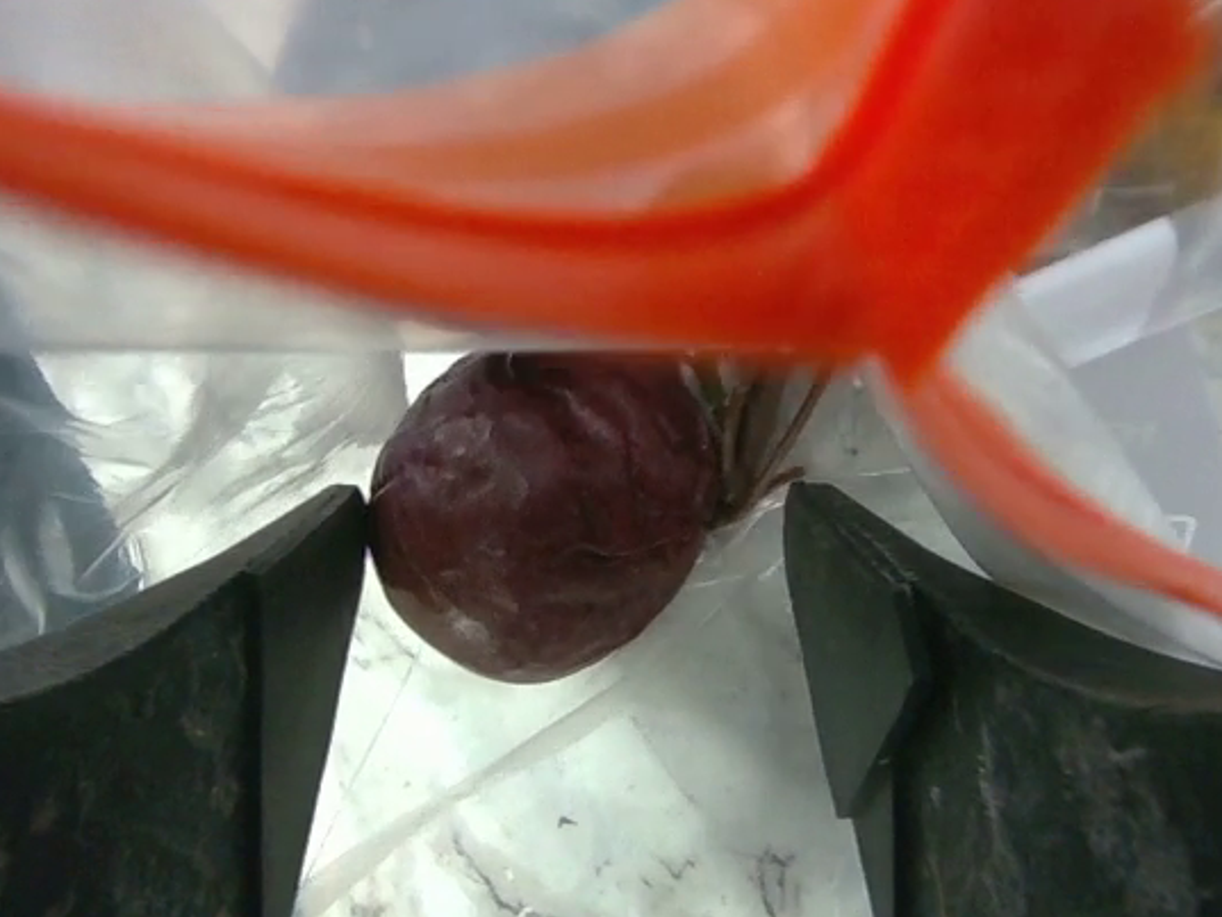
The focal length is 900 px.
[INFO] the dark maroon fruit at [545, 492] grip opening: 54 millimetres
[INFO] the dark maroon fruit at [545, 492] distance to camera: 132 millimetres
